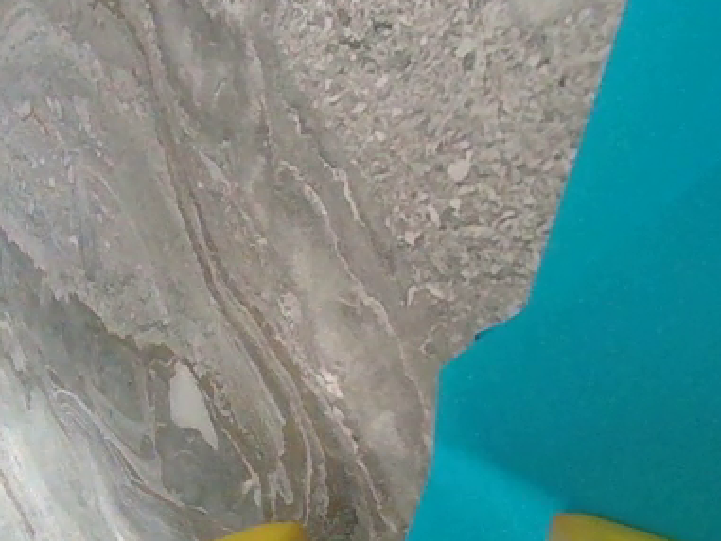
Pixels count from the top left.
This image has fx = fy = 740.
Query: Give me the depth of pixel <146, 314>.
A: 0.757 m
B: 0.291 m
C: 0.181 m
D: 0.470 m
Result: C
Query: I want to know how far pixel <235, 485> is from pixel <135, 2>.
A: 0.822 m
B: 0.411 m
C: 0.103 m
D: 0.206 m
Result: C
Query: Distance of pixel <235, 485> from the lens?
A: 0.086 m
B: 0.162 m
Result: B
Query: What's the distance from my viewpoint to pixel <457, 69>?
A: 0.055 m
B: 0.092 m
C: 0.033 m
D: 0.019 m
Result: B
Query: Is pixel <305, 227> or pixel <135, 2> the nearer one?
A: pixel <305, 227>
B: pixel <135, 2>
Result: A
